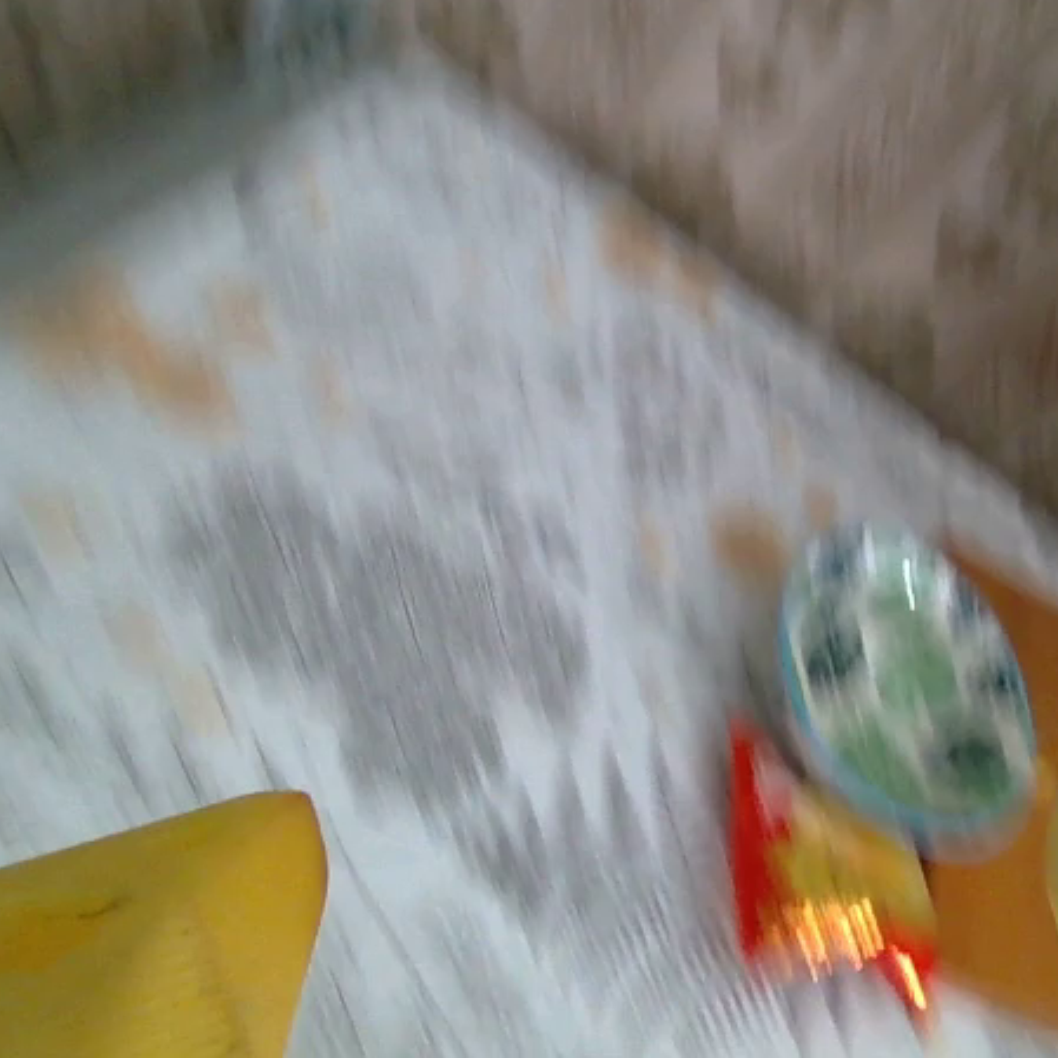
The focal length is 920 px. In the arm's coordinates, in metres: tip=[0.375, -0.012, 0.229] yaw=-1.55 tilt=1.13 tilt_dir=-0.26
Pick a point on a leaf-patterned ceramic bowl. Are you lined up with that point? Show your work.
Leaf-patterned ceramic bowl: pixel (898, 663)
Going straight down, the gripper lands at: (281, 1007)
Offset right in the image ≈ 0.228 m
Offset up in the image ≈ 0.141 m
Image right, in the arm's axes = (cos(yaw), sin(yaw)) = (cos(-1.55), sin(-1.55)) = (0.021, -1.000)
Image up, in the arm's axes = (-sin(yaw), cos(yaw)) = (1.000, 0.021)
Move = offset right × image right + offset up × image up = 0.228 × (0.021, -1.000) + 0.141 × (1.000, 0.021) = (0.146, -0.225) m
Goal = tip + move = (0.375, -0.012) + (0.146, -0.225) = (0.521, -0.237) m
Distance to move = √(0.146² + (-0.225)²) = 0.268 m
Lined up (within 0.02 m)? 0.268 ≥ 0.02, so no
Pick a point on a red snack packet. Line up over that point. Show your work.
Red snack packet: pixel (830, 894)
Going straight down, the gripper lands at: (281, 1007)
Offset right in the image ≈ 0.168 m
Offset up in the image ≈ 0.039 m
Image right, in the arm's axes = (cos(yaw), sin(yaw)) = (cos(-1.55), sin(-1.55)) = (0.021, -1.000)
Image up, in the arm's axes = (-sin(yaw), cos(yaw)) = (1.000, 0.021)
Move = offset right × image right + offset up × image up = 0.168 × (0.021, -1.000) + 0.039 × (1.000, 0.021) = (0.043, -0.167) m
Goal = tip + move = (0.375, -0.012) + (0.043, -0.167) = (0.418, -0.179) m
Distance to move = √(0.043² + (-0.167)²) = 0.172 m
Lined up already (within 0.02 m)? 0.172 ≥ 0.02, so no
